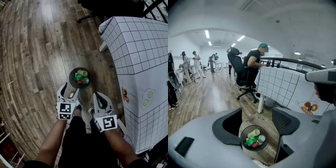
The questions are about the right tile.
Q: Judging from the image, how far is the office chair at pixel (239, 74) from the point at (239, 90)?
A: Approximately 61.1 centimeters
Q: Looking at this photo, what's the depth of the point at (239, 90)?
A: Approximately 140.4 centimeters
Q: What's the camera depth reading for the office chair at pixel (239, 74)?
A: Approximately 92.8 centimeters
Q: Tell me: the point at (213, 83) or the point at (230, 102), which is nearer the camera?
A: The point at (230, 102)
